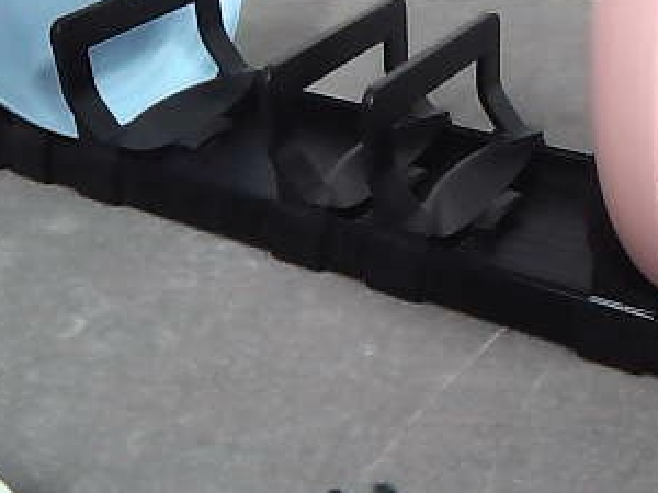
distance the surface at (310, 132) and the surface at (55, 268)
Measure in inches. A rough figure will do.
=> 6 inches
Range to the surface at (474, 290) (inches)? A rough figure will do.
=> 14 inches
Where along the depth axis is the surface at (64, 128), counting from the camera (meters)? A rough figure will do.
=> 0.45 meters
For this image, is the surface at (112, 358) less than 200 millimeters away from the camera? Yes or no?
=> no
